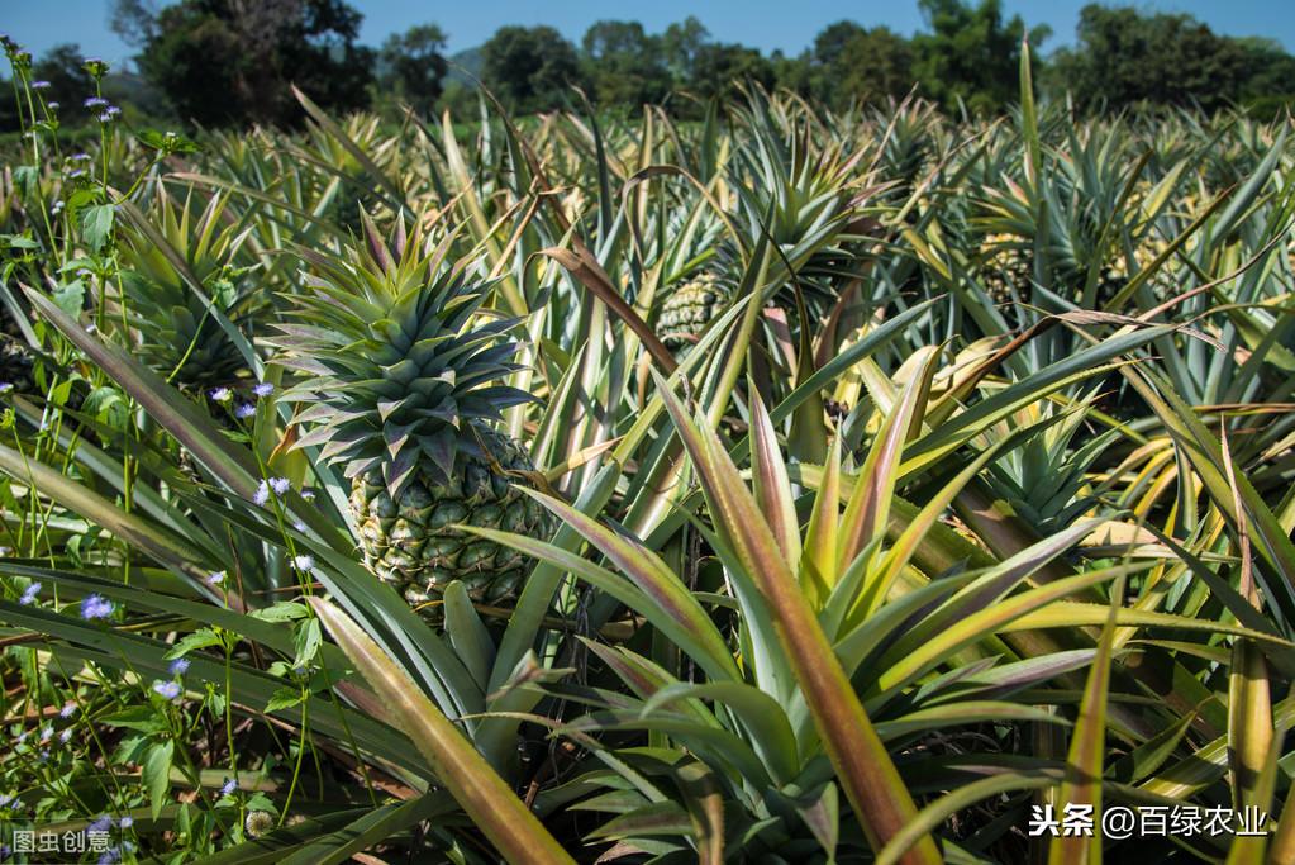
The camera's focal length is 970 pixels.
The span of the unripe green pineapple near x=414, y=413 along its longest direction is 0.290 meters.
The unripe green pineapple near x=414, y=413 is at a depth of 0.683 meters.
